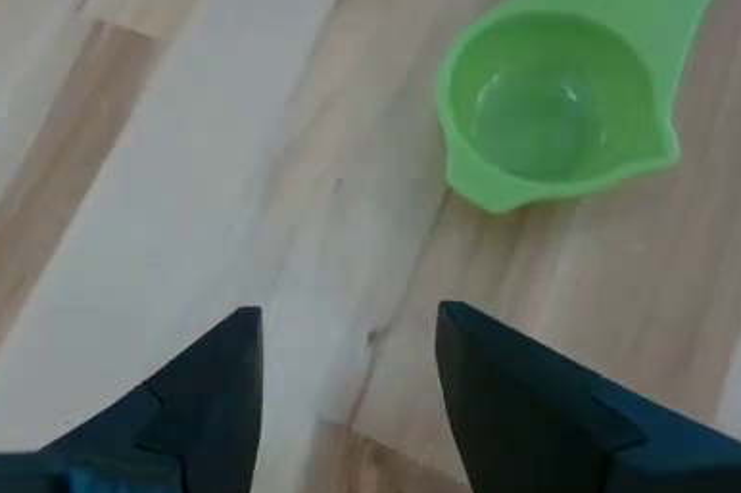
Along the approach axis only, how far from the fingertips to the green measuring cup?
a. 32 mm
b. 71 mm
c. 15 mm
b. 71 mm
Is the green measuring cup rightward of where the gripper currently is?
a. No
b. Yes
b. Yes
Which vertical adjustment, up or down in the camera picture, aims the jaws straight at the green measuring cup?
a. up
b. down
a. up
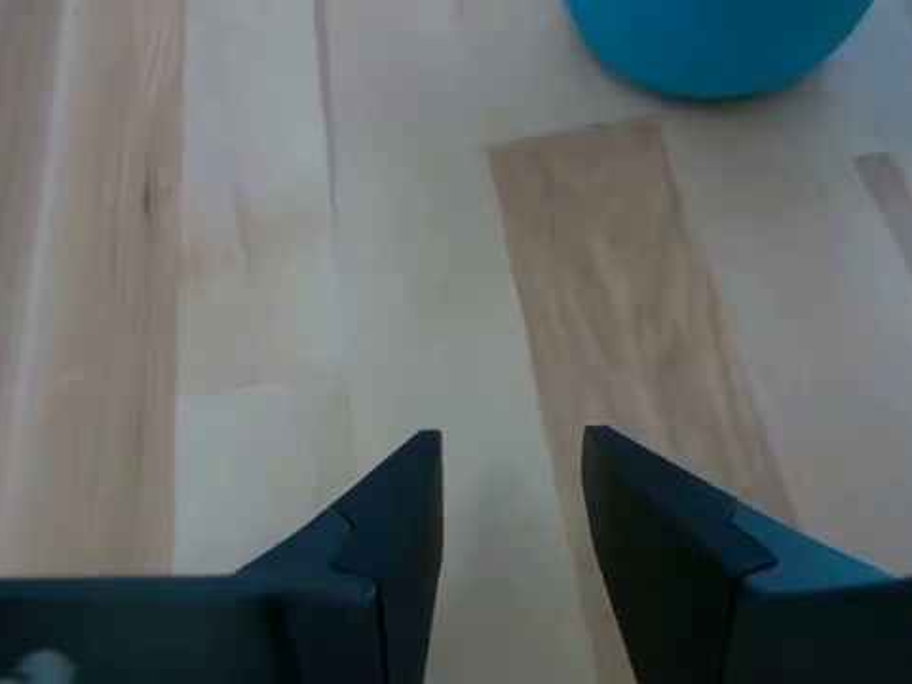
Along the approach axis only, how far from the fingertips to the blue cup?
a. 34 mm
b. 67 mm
b. 67 mm
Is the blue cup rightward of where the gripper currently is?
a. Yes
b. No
a. Yes
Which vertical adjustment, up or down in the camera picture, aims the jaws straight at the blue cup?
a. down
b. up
b. up
